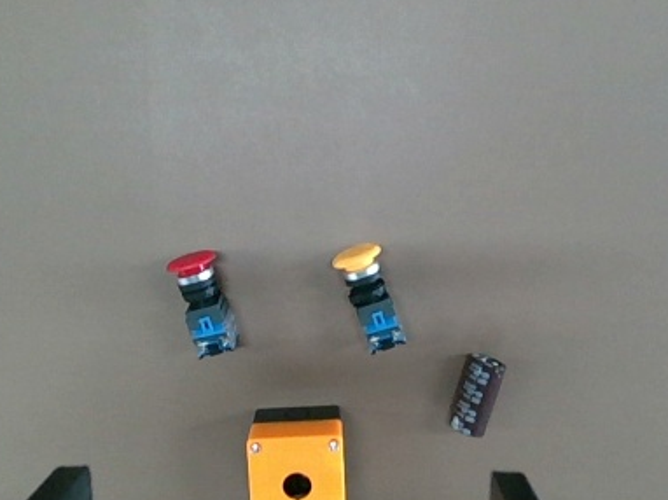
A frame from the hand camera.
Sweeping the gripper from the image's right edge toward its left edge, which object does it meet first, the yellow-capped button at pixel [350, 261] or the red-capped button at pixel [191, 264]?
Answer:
the yellow-capped button
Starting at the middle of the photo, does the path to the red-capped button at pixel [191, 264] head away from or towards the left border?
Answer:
towards
